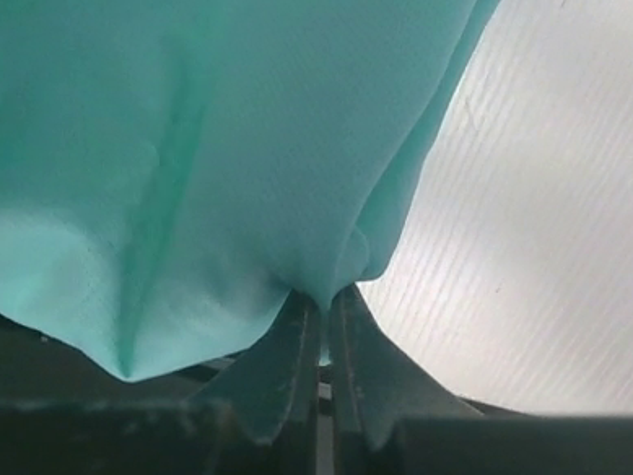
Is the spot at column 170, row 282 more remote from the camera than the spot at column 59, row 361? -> Nope.
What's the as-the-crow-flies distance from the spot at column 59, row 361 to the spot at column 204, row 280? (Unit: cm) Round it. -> 21 cm.
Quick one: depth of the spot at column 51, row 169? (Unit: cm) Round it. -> 17 cm.
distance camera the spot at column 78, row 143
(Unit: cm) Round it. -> 18 cm.
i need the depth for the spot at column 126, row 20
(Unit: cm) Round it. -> 18 cm.
